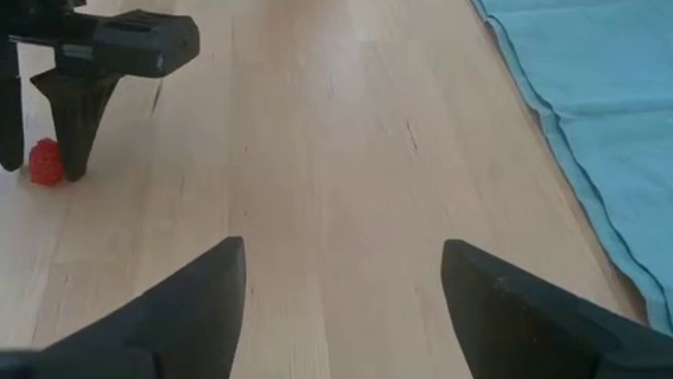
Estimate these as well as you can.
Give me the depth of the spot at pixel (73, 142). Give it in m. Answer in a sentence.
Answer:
Judging by eye, the spot at pixel (73, 142) is 0.245 m from the camera.
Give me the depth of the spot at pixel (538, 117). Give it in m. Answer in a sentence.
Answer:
Judging by eye, the spot at pixel (538, 117) is 0.298 m from the camera.
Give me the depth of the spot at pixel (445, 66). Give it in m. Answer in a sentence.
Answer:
Judging by eye, the spot at pixel (445, 66) is 0.326 m from the camera.
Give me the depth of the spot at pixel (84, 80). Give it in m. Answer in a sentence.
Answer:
Judging by eye, the spot at pixel (84, 80) is 0.226 m from the camera.
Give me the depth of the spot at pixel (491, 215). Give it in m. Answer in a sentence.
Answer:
Judging by eye, the spot at pixel (491, 215) is 0.256 m from the camera.
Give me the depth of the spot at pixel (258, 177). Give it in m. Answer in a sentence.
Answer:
Judging by eye, the spot at pixel (258, 177) is 0.268 m from the camera.
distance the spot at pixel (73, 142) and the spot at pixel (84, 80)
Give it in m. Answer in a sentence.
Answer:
From the spot at pixel (73, 142) to the spot at pixel (84, 80) it is 0.040 m.
